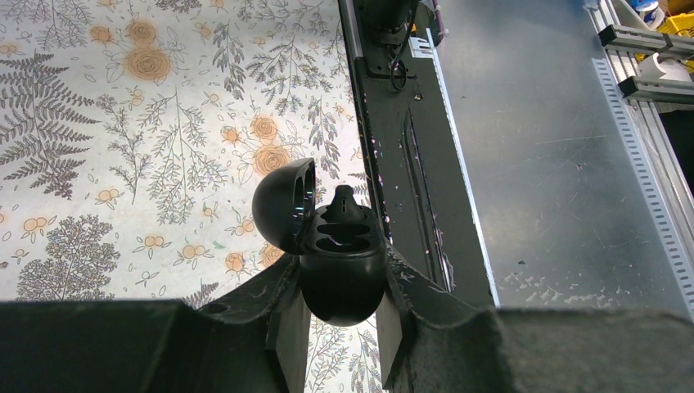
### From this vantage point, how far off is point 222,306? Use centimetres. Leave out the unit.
7.5

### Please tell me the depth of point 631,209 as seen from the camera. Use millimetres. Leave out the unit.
548

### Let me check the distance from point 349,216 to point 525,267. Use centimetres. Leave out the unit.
41.0

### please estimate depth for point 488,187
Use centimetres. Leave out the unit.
47.0

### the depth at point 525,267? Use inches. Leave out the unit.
17.8

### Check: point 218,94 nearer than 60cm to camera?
yes

